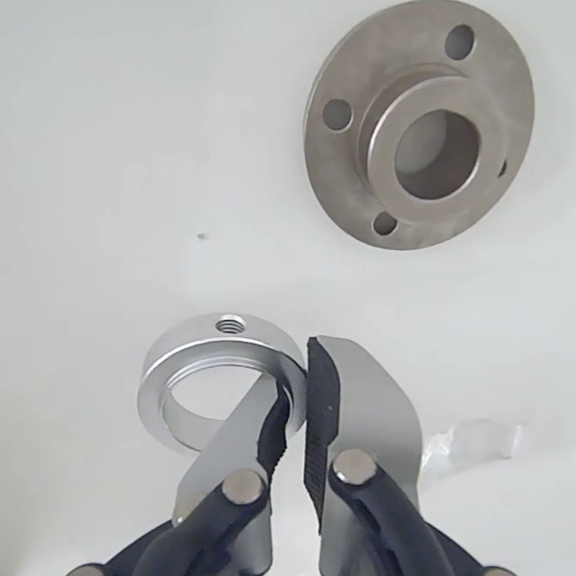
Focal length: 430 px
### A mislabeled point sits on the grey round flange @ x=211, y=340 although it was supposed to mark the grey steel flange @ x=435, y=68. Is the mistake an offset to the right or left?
Left.

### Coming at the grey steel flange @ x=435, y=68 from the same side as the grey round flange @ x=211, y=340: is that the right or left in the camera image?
Left.

